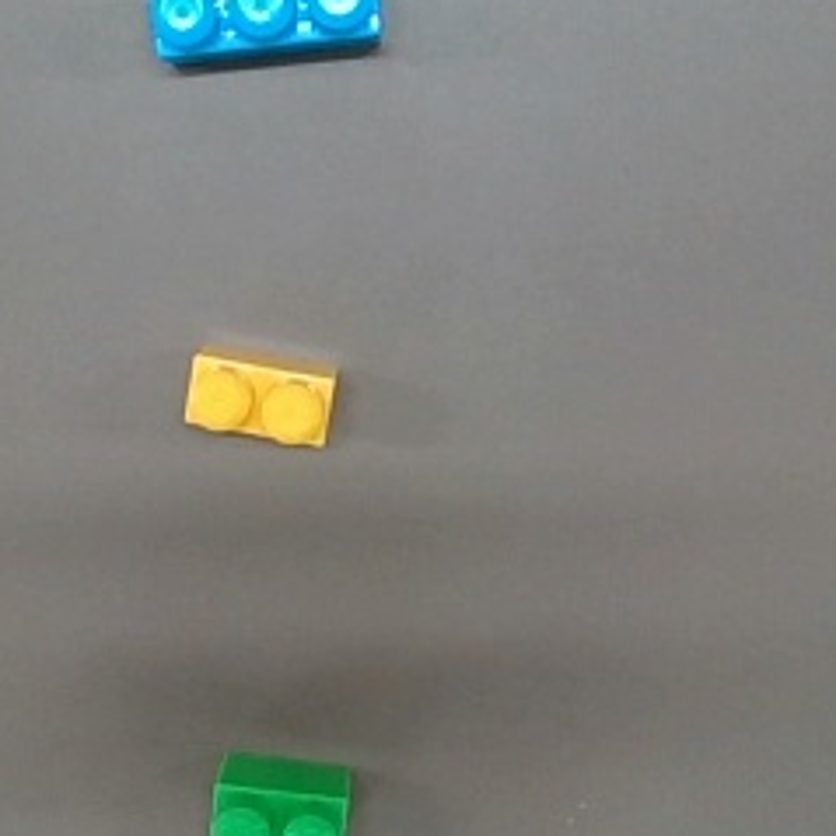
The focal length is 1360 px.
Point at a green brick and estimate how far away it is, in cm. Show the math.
Position in the image: (288, 806)
Edge pixels: (216, 803), (348, 817)
Size in the image = √((348 - 216)² + (817 - 803)²) = 133 px
Actual size ≈ 6.2 cm
Distance = focal length · actual size / size in the image = 1360 · 6.2 / 133 = 63.4 cm
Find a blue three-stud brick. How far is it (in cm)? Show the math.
Position in the image: (295, 8)
Edge pixels: (152, 25), (378, 1)
Size in the image = √((378 - 152)² + (25 - 1)²) = 227 px
Actual size ≈ 9.3 cm
Distance = focal length · actual size / size in the image = 1360 · 9.3 / 227 = 55.7 cm
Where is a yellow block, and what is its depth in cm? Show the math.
Position in the image: (264, 397)
Edge pixels: (191, 385), (329, 410)
Size in the image = √((329 - 191)² + (410 - 385)²) = 140 px
Actual size ≈ 6.1 cm
Distance = focal length · actual size / size in the image = 1360 · 6.1 / 140 = 59.3 cm
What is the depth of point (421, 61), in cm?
59.7
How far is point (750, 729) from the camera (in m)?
0.662
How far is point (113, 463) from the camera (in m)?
0.637
